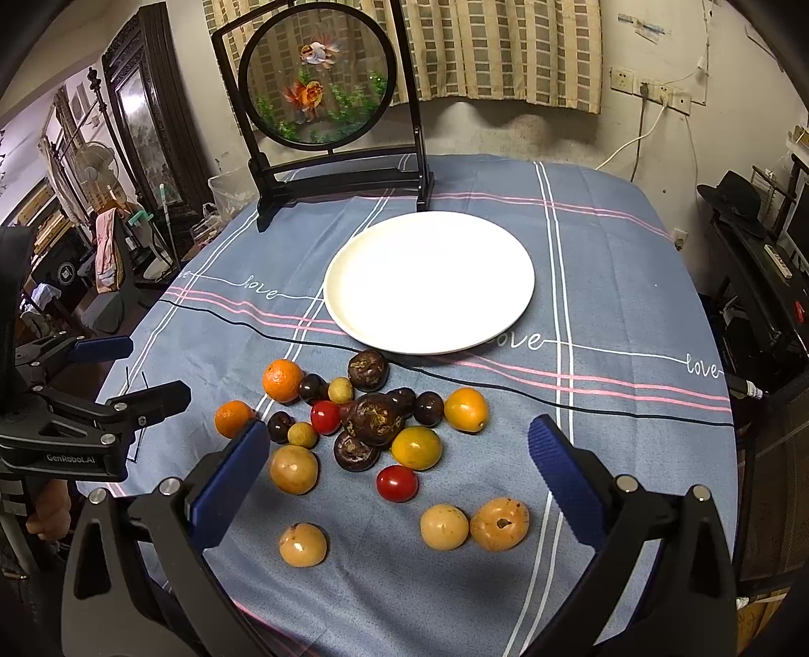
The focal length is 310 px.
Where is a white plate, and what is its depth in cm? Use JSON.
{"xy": [422, 283], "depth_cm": 39.4}
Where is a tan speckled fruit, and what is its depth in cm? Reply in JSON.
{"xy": [302, 546], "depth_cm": 19.4}
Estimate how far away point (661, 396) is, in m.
0.229
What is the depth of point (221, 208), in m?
1.116
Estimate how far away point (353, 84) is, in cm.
39.7
